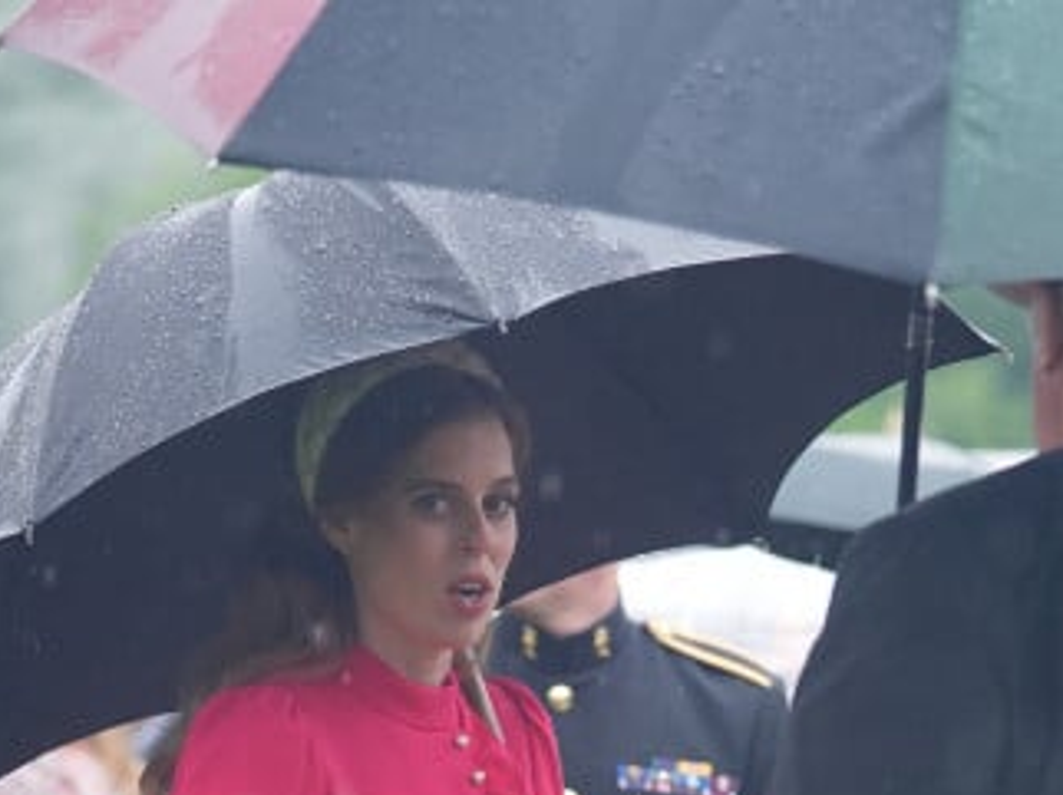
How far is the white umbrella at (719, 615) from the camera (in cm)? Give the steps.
Edges: (620, 567), (811, 647)
Real span ≈ 37.5 cm
Apparent span = √((811 − 620)² + (647 − 567)²) = 207 px
Focal length ≈ 7460 px
Depth = focal length × real span ÷ apparent span = 7460 × 37.5 ÷ 207 = 1351.4 cm
